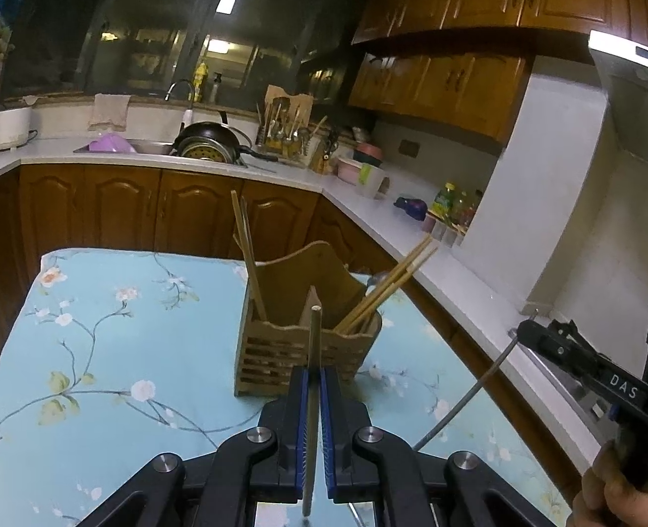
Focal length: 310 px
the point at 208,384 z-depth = 14.0 in.
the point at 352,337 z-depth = 13.4 in.
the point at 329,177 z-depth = 71.6 in.
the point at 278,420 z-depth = 3.3 in.
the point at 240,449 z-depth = 2.6 in.
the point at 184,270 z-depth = 21.9 in.
